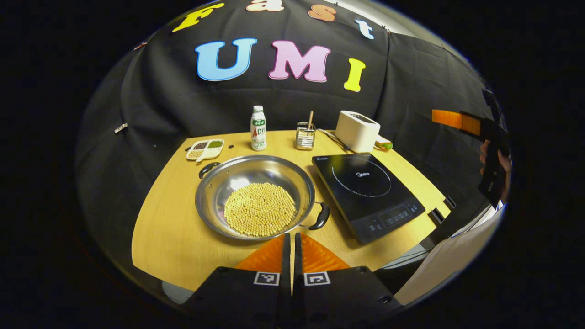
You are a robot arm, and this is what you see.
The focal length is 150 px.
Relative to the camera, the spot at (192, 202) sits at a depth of 33.6 cm.
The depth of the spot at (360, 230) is 26.0 cm.
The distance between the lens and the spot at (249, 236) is 27.5 cm.
